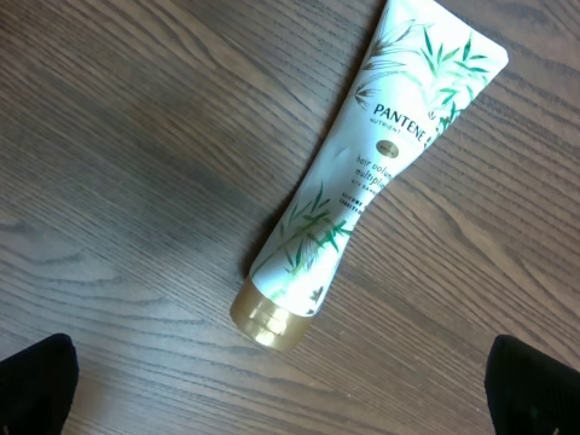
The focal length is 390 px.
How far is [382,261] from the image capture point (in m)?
0.276

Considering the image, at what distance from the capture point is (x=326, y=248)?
8.25 inches

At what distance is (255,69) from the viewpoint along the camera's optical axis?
22.8cm

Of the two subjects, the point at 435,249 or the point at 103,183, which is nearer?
the point at 103,183

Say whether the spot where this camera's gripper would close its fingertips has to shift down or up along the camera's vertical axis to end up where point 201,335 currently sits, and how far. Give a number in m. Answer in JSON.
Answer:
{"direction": "down", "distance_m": 0.051}

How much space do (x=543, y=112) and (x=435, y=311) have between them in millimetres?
152

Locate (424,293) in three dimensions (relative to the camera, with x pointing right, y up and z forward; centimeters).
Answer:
(9.7, -5.5, 28.8)

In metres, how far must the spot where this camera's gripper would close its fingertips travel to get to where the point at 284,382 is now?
0.225

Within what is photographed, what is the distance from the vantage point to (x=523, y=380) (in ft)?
0.260

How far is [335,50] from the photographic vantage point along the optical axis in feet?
0.754

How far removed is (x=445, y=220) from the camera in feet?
0.892

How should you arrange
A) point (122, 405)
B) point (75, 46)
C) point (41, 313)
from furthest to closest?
point (122, 405) → point (41, 313) → point (75, 46)

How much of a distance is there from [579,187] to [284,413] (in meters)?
0.271

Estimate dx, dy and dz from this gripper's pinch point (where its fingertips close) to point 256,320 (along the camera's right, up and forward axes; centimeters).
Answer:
(-1.4, -2.5, 13.0)

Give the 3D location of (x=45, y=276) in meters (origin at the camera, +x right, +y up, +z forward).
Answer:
(-0.163, -0.039, 0.253)

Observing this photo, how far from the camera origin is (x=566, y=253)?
290 millimetres

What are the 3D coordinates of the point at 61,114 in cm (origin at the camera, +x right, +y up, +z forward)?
(-13.4, 6.1, 22.4)

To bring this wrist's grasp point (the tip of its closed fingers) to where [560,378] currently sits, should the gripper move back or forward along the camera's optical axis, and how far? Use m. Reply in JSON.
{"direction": "back", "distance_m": 0.021}

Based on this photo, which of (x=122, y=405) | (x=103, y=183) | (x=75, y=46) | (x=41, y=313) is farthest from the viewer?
(x=122, y=405)

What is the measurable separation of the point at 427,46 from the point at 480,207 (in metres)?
0.118

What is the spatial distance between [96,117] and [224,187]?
0.281 ft

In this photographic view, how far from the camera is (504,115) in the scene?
0.830ft

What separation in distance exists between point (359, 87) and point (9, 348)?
11.51 inches

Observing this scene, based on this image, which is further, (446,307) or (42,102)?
(446,307)

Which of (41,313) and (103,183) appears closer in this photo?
(103,183)

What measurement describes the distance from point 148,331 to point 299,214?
141 millimetres

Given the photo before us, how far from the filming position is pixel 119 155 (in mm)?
234
